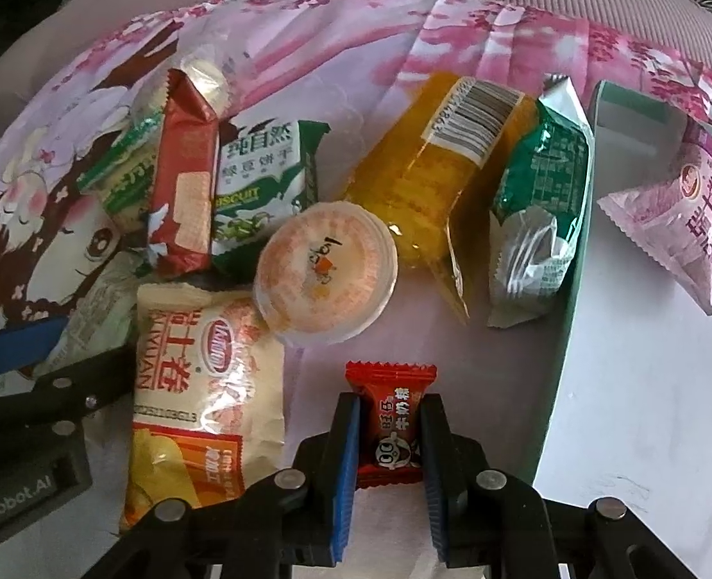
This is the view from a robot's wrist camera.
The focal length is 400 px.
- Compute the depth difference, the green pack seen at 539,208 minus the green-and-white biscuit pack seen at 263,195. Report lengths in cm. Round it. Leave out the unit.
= -6
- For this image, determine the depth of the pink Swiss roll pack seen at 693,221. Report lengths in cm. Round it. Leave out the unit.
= 11
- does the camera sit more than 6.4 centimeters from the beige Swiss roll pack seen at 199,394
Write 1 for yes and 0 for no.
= 1
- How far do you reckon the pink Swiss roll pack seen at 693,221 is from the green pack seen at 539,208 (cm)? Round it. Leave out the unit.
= 8
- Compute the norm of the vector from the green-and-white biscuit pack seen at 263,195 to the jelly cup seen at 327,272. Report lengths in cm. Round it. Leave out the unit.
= 6
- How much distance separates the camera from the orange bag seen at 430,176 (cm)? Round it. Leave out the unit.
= 12
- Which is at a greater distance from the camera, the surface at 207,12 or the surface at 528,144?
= surface at 207,12
